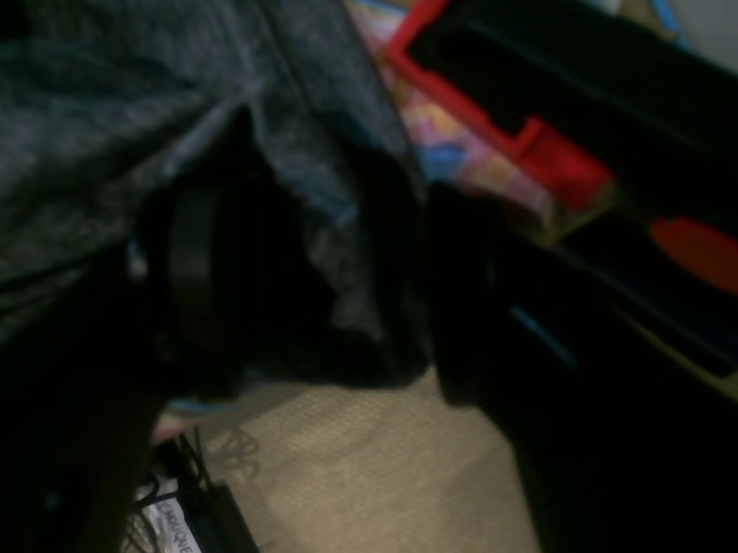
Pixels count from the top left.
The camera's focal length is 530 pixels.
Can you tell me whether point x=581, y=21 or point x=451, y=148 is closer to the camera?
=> point x=581, y=21
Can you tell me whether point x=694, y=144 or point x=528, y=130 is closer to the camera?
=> point x=694, y=144
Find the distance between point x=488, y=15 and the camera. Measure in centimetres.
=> 8.9
